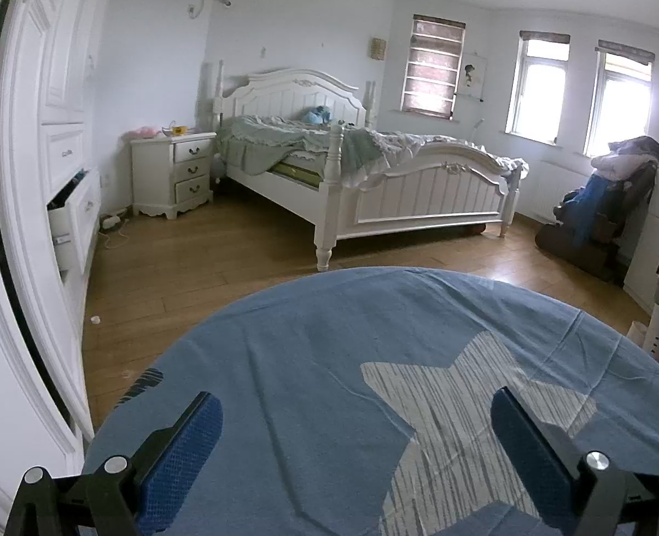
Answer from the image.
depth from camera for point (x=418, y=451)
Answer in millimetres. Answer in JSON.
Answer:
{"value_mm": 180}
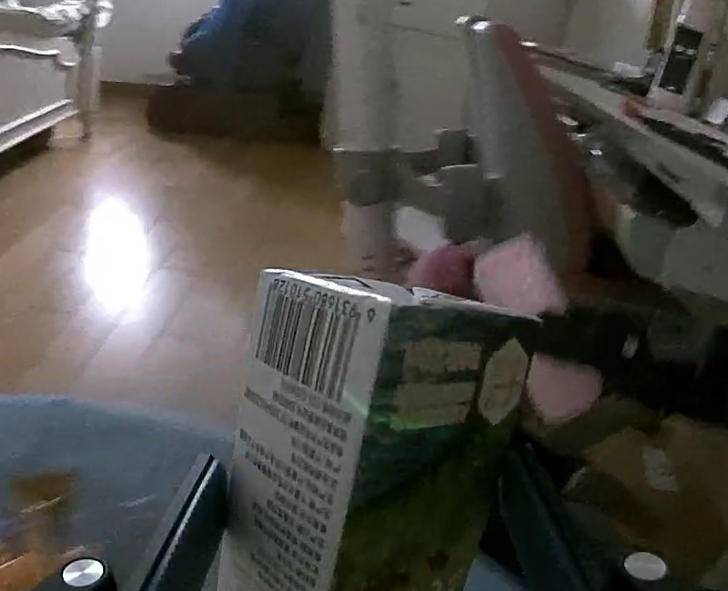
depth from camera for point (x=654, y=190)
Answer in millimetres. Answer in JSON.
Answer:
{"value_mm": 481}
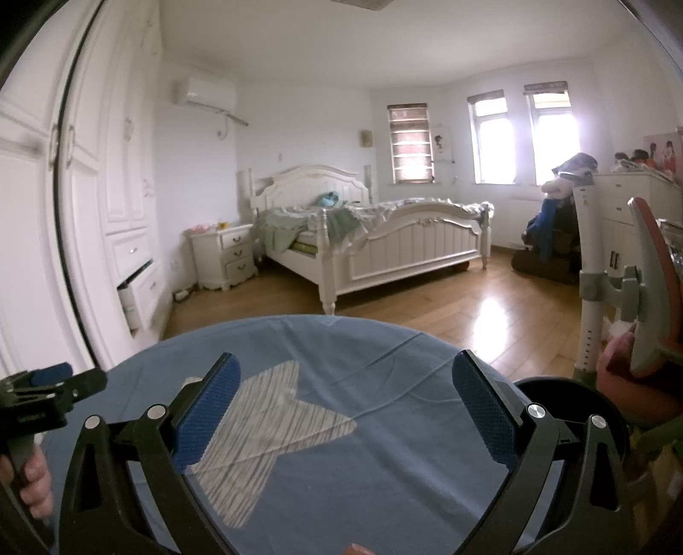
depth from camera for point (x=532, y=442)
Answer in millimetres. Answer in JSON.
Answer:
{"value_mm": 47}
